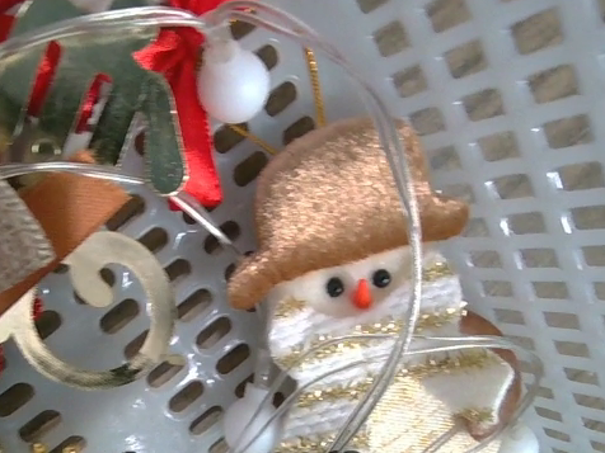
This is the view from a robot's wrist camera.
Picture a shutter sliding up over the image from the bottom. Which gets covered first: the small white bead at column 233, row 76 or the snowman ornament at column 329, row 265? the snowman ornament
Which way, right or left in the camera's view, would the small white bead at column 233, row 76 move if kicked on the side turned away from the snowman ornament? right
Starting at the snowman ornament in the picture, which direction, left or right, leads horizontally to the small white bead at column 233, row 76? left
